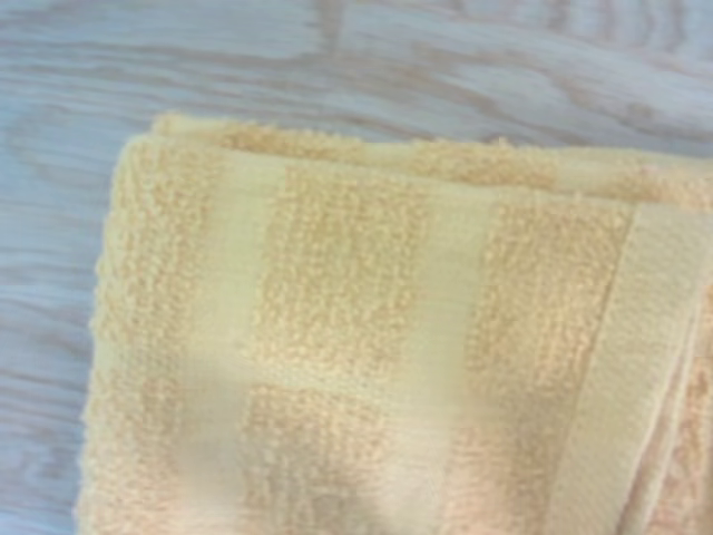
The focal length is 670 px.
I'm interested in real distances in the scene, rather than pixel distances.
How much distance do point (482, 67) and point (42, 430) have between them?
0.152m

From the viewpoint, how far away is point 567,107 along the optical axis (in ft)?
0.609

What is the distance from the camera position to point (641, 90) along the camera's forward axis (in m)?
0.186

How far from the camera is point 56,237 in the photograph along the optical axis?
18.1 cm

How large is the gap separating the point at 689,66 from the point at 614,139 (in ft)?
0.099

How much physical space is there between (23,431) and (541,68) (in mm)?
169

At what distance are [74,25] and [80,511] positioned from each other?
0.429ft

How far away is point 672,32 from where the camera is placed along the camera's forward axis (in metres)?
0.188

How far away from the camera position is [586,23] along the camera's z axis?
18.9 cm

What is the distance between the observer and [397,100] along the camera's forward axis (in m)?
0.186

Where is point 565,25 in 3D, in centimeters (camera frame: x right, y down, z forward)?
(5.6, -6.9, 18.9)

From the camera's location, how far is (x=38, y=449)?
0.173 m

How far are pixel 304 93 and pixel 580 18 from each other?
0.080m

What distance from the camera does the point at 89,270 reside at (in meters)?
0.179

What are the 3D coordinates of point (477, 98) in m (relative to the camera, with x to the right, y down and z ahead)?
(0.031, -0.048, 0.186)

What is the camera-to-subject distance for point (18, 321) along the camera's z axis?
6.99 inches

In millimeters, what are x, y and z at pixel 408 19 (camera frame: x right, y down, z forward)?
(12, -71, 189)

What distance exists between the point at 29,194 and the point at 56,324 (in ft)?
0.120
